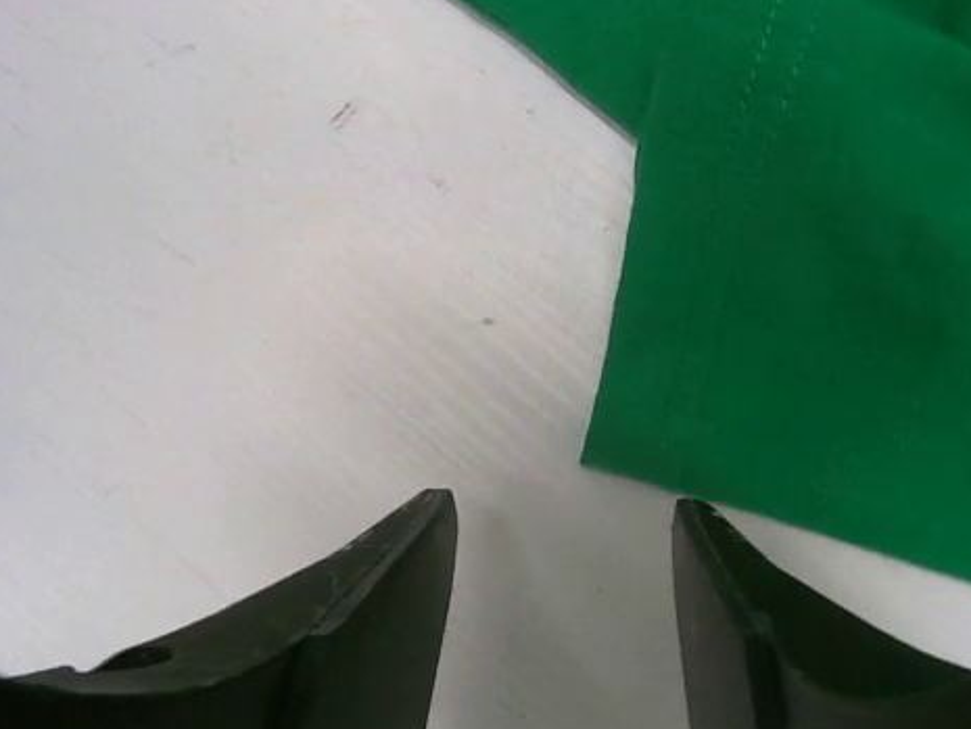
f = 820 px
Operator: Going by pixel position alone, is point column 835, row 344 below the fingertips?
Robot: No.
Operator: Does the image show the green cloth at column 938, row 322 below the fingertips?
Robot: No.
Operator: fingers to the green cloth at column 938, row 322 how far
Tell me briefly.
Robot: Approximately 7.9 cm.
